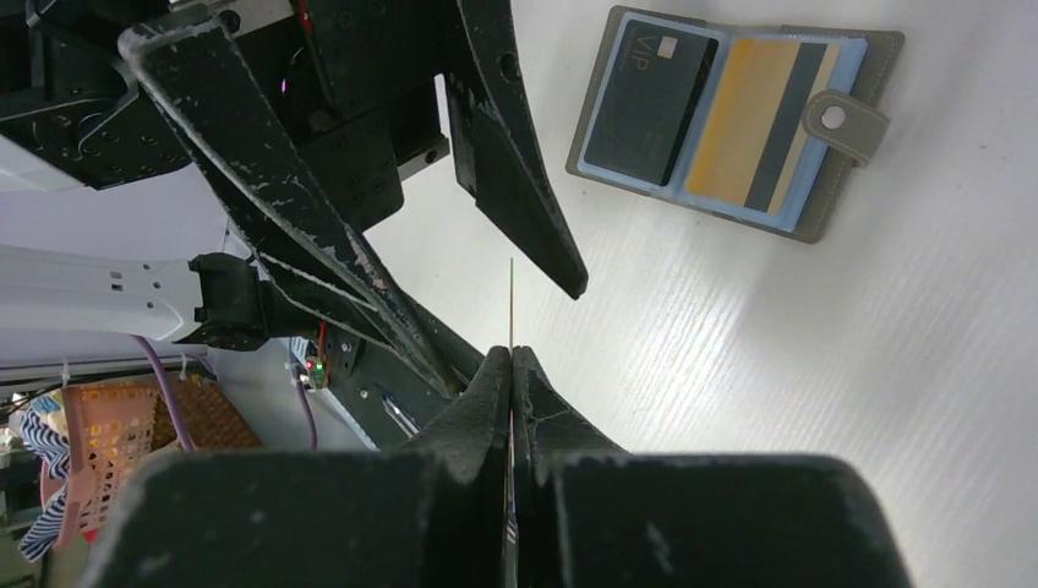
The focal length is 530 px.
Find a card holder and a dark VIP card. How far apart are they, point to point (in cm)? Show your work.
Card holder: pixel (750, 135), depth ≈ 28.4 cm
Dark VIP card: pixel (654, 82), depth ≈ 31.0 cm
Gap in the image plane ≈ 6.0 cm
Depth gap = 31.0 - 28.4 = 2.6 cm
Total distance = √(gap in the image plane² + depth gap²) = √(6.0² + 2.6²) = 6.5 cm
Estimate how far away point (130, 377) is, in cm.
78.1
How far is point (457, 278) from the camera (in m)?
0.456
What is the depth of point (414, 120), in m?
0.208
